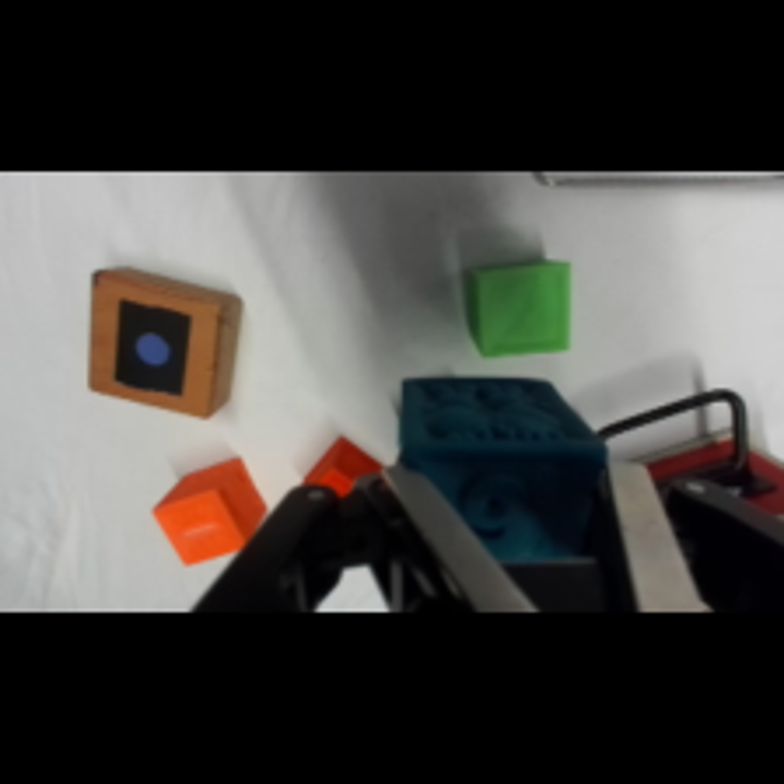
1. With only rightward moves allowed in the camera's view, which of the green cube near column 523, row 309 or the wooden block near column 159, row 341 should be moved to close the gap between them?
The wooden block.
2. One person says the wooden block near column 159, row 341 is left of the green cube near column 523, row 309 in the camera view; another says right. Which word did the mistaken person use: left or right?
Right.
